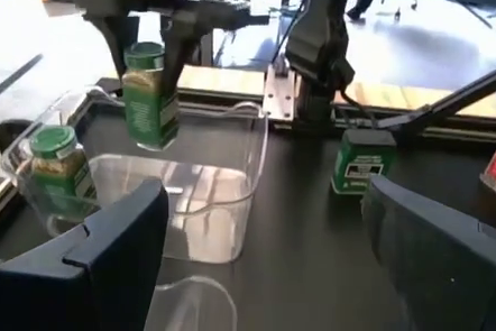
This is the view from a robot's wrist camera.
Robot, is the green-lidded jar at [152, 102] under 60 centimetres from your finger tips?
Yes.
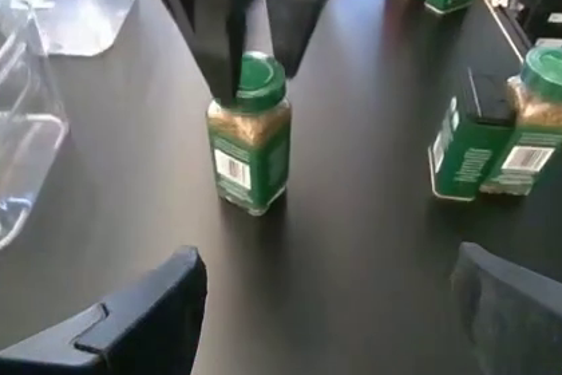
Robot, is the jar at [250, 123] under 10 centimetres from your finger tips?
No.
